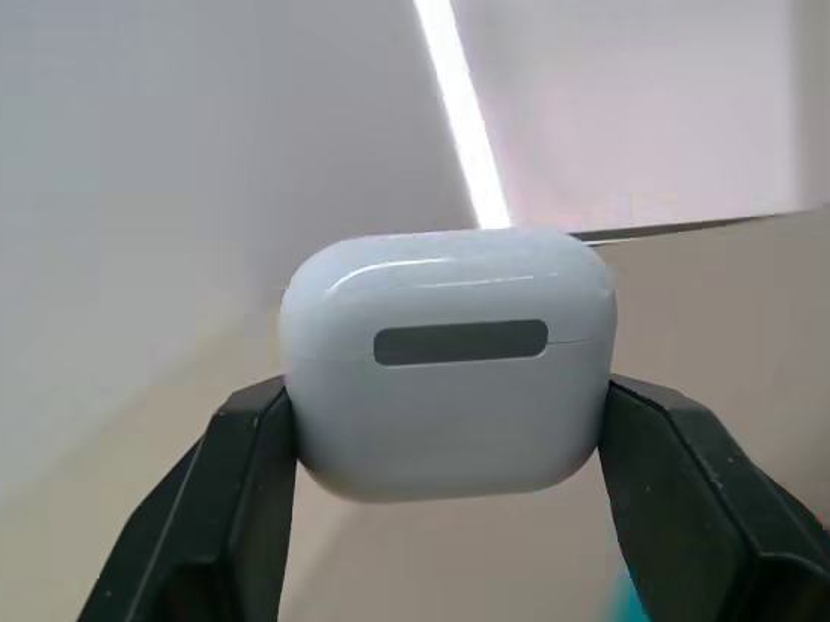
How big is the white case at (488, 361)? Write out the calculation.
Real size ≈ 4.7 cm
Edge pixels: (286, 375), (611, 354)
Size in the image = sqrt((611 - 286)^2 + (375 - 354)^2) = 326 px
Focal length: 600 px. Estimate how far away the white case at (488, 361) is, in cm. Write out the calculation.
Depth = focal length * real size / size in the image = 600 * 4.7 / 326 = 8.7 cm
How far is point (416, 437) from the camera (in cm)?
8.8
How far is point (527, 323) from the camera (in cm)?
8.2
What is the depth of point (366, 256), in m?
0.083
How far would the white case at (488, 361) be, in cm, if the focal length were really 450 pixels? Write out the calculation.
Depth = focal length * real size / size in the image = 450 * 4.7 / 326 = 6.5 cm
